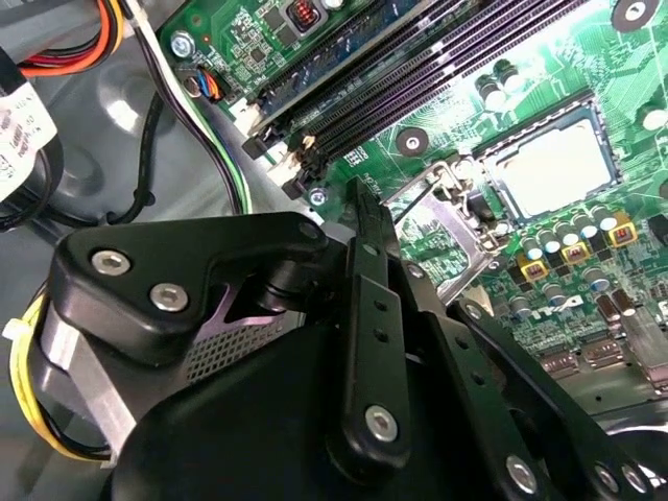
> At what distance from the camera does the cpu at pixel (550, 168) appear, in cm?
Around 14.8 cm.
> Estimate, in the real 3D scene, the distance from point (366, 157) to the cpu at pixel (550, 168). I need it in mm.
Best guess: 67 mm.
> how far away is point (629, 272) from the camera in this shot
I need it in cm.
Estimated at 18.9 cm.
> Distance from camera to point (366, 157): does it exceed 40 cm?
no
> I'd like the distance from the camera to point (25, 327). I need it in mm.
I'd estimate 117 mm.
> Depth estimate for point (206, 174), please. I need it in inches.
Its depth is about 7.0 in.
